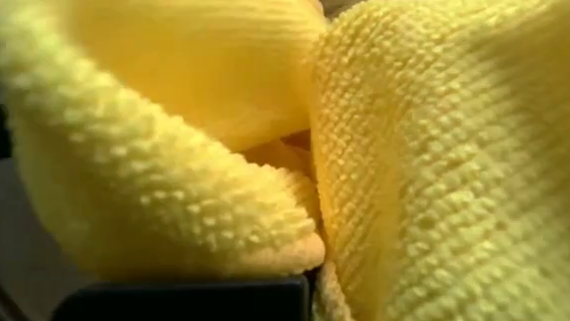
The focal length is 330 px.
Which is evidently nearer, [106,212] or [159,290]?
[159,290]

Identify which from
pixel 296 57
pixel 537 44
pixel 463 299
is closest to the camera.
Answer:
pixel 463 299

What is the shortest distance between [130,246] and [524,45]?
0.257ft

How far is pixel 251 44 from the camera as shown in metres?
0.077

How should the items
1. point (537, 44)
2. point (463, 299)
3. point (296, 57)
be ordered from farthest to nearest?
1. point (296, 57)
2. point (537, 44)
3. point (463, 299)

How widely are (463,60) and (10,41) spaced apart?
75 mm

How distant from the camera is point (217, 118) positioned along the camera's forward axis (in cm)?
8.1

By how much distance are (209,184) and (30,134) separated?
1.20 inches

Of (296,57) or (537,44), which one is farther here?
(296,57)

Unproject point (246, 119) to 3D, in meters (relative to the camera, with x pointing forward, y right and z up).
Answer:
(0.083, -0.010, 0.010)

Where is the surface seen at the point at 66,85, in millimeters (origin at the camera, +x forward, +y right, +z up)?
(52, -35, 12)

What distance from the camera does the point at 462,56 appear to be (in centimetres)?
5.8

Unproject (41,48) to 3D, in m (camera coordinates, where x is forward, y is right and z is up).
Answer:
(0.052, -0.039, 0.018)

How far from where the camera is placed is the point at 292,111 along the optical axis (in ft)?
0.275

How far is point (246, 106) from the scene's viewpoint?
0.269 feet

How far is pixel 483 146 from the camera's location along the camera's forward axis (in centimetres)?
5.2

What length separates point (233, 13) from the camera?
0.245ft

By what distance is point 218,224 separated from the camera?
0.187 feet

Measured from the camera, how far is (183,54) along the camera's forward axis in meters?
0.074

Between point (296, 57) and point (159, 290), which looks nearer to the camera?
point (159, 290)

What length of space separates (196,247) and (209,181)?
1.2cm

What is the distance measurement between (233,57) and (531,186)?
6.5 centimetres

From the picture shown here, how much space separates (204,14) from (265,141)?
0.033 meters
